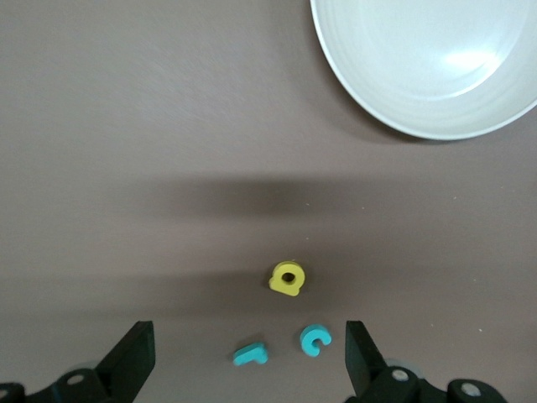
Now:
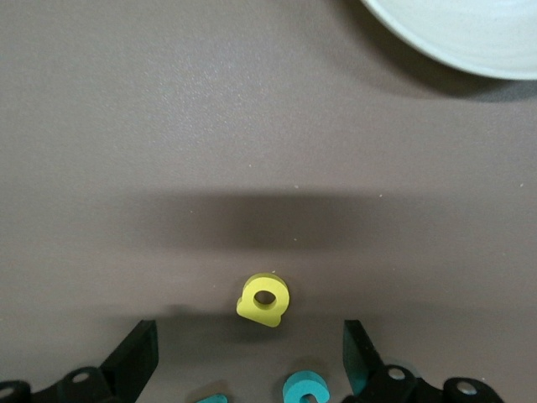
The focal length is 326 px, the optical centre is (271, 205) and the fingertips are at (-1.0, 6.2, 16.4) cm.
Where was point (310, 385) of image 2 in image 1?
[318, 332]
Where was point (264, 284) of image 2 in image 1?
[287, 268]
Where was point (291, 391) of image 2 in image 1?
[306, 337]
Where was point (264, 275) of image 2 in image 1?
[287, 263]
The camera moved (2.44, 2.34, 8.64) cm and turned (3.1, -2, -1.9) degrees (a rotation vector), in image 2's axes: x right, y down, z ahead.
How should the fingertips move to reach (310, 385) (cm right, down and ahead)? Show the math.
Same point in image 1: (318, 332)
Lens distortion: small
Without the rotation = (318, 332) rotated by (-3.1, 2, 1.9) degrees = (326, 355)
Disparity in y = 355 - 385 = -30 px
Pixels from centre = 355 - 205 = 150 px
Depth = (focal length * move down - pixels from centre * move ahead) / disparity = (326 * 2.34 - 150 * 8.64) / (-30) = (762.84 - 1296) / (-30) = -533.16 / (-30) = 17.8 cm
Right of the camera = (x - centre x) * depth / focal length = (310 - 271) * 17.8 / 326 = 2.1 cm
Down from the camera = (y - centre y) * depth / focal length = (385 - 205) * 17.8 / 326 = 9.8 cm
Offset = (right, down, depth) - fingertips = (2.1, 9.8, 17.8) - (-1.0, 6.2, 16.4) = (3.1, 3.6, 1.4) cm
Would closing now pinch that exact spot? no
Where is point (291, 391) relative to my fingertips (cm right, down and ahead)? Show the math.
Same point in image 1: (306, 337)
Lens distortion: small
Without the rotation = (306, 337) rotated by (-3.1, 2, 1.9) degrees = (314, 360)
Disparity in y = 360 - 391 = -31 px
Pixels from centre = 360 - 205 = 155 px
Depth = (focal length * move down - pixels from centre * move ahead) / disparity = (326 * 2.34 - 155 * 8.64) / (-31) = (762.84 - 1339.2) / (-31) = -576.36 / (-31) = 18.6 cm
Right of the camera = (x - centre x) * depth / focal length = (291 - 271) * 18.6 / 326 = 1.1 cm
Down from the camera = (y - centre y) * depth / focal length = (391 - 205) * 18.6 / 326 = 10.6 cm
Offset = (right, down, depth) - fingertips = (1.1, 10.6, 18.6) - (-1.0, 6.2, 16.4) = (2.1, 4.4, 2.2) cm
Would closing now pinch that exact spot? no
